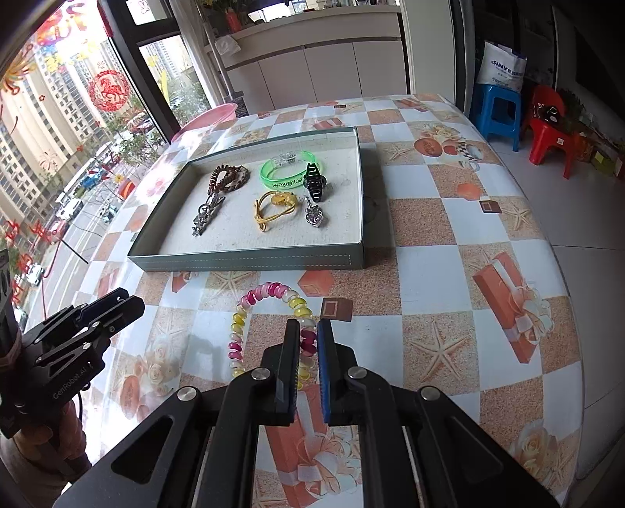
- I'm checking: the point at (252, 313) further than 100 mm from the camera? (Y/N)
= Y.
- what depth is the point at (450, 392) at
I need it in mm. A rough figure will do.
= 132
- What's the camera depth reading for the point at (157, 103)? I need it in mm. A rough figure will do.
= 863
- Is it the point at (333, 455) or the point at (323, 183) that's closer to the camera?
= point at (333, 455)
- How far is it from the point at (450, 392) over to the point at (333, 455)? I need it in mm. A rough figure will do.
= 94
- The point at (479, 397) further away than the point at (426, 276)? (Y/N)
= N.
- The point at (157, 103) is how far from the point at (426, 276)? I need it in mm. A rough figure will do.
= 1413
